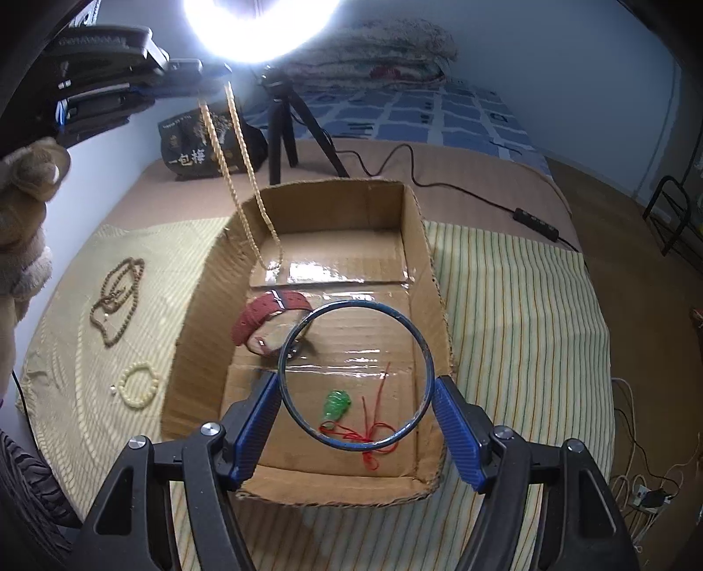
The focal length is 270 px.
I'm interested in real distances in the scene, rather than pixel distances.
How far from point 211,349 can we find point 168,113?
830 millimetres

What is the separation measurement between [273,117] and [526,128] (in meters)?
1.545

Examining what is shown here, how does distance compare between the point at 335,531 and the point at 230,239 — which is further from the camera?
the point at 230,239

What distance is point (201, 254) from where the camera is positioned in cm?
30.8

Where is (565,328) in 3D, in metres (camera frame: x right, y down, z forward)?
(0.208, 0.022, 0.205)

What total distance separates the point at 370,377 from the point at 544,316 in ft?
0.583

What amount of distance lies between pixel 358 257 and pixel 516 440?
0.745 ft

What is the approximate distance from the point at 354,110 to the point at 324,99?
21.0cm

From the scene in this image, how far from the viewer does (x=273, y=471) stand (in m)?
0.162

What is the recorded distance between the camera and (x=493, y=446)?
66mm

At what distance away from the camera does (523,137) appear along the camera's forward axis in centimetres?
52.5

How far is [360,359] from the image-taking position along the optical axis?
0.211 meters

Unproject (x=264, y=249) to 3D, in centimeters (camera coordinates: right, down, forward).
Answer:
(-9.9, -6.2, 28.6)

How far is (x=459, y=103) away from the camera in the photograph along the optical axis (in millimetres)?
695

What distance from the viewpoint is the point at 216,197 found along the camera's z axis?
38.9 cm

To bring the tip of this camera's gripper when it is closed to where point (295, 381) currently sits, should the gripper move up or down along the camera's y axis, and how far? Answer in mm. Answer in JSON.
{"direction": "down", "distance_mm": 24}

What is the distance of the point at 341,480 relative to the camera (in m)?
0.156

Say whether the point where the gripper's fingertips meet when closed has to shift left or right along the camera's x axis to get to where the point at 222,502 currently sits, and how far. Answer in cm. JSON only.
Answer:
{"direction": "left", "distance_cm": 3.3}

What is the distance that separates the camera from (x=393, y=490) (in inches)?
5.11

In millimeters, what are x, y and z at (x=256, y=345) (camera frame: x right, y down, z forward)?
(-77, 32, 204)

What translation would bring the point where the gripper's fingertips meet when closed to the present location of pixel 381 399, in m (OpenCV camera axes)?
(0.020, 0.033, 0.061)

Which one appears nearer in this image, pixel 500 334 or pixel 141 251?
pixel 500 334

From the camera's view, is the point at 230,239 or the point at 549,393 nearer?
the point at 549,393

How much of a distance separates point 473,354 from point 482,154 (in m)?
0.410

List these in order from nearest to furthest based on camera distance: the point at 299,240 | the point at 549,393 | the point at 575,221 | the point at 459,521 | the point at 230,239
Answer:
the point at 459,521 < the point at 549,393 < the point at 230,239 < the point at 299,240 < the point at 575,221

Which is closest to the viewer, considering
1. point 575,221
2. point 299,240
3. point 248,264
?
point 248,264

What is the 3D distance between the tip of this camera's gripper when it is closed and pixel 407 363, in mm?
88
